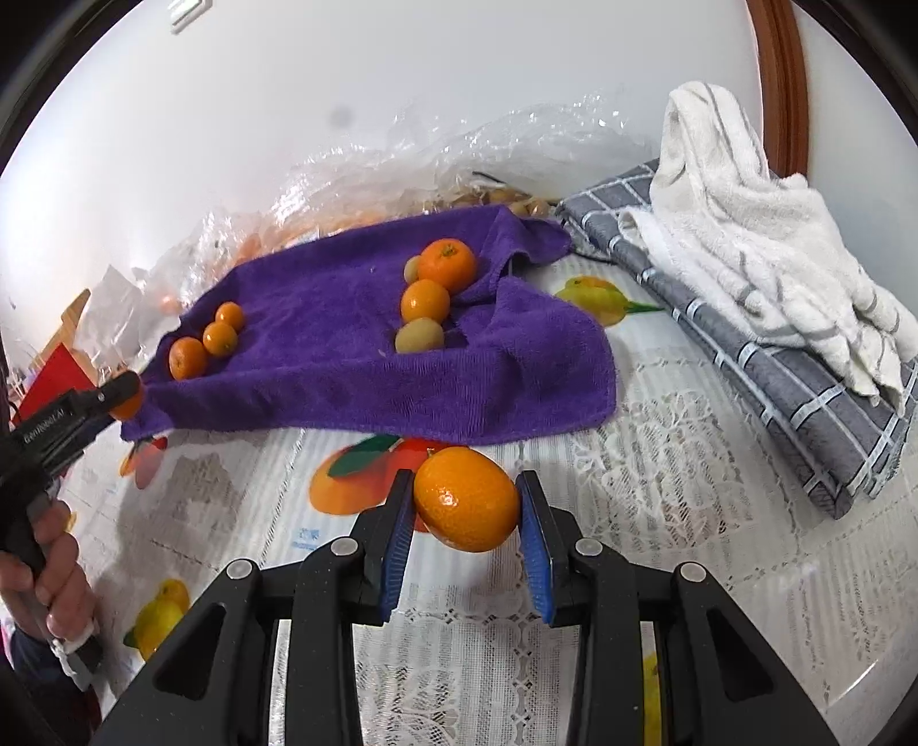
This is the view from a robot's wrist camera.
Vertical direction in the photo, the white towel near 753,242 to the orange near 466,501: down.
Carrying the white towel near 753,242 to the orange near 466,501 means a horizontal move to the left in the frame.
